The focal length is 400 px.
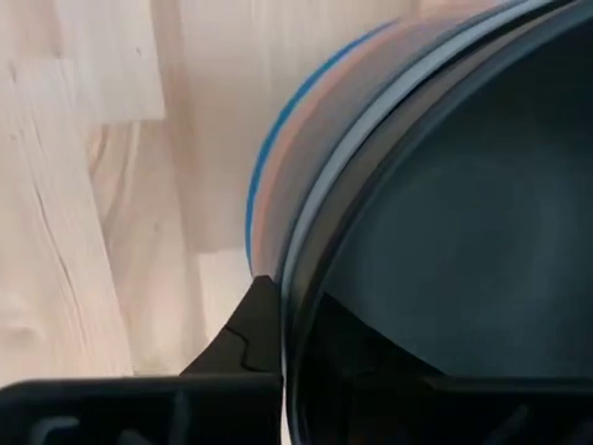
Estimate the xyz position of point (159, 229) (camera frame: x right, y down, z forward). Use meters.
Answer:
(-0.078, 0.004, 0.224)

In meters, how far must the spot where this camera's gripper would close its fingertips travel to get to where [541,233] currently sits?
0.094

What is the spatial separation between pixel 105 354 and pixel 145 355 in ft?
0.079

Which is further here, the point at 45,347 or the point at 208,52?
the point at 45,347

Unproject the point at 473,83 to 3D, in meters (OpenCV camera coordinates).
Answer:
(0.032, -0.025, 0.077)

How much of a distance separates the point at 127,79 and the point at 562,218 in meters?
0.198

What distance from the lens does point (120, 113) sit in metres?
0.203

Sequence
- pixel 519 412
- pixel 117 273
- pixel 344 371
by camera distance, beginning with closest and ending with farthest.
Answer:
pixel 519 412 < pixel 344 371 < pixel 117 273

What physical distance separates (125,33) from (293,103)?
0.302 ft

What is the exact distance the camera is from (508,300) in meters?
0.151

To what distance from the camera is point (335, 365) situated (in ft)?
0.225

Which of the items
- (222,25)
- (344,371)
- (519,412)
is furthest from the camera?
(222,25)

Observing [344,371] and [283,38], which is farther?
[283,38]

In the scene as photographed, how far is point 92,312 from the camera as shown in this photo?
23.0 centimetres

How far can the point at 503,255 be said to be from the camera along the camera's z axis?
0.147 m

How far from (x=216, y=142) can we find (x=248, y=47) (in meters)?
0.052

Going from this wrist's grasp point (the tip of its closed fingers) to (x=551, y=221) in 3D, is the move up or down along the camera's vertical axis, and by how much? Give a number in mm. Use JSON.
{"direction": "up", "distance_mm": 20}

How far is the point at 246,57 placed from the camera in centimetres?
20.8

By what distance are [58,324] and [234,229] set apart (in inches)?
4.76

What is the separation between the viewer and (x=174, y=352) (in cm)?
24.9

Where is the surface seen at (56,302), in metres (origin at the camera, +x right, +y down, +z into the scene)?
(-0.142, 0.047, 0.224)

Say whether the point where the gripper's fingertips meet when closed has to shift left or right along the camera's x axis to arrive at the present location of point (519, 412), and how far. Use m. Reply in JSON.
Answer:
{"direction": "right", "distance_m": 0.021}

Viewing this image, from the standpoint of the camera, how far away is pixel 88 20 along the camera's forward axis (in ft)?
0.615

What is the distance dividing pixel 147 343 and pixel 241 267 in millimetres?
77

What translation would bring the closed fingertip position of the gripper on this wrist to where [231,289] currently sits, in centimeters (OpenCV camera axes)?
(-3.9, 2.2, 13.5)

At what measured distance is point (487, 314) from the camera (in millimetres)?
151

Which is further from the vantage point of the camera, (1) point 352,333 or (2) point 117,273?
(2) point 117,273
